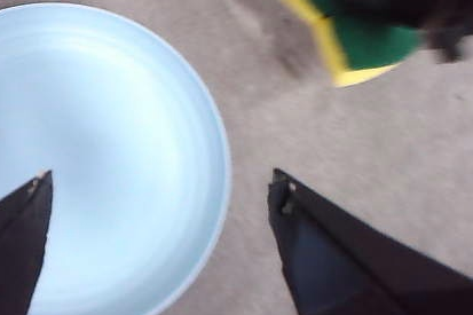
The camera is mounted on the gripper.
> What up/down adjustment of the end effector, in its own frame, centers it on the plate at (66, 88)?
In the gripper's own frame, the vertical correction needed to align with the plate at (66, 88) is 5.1 centimeters down.
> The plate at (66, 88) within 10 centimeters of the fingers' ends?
no
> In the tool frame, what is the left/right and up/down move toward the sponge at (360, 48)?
Go 12.9 centimeters to the right and 2.7 centimeters down.
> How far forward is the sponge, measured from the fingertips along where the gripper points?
Still 22.2 centimeters.
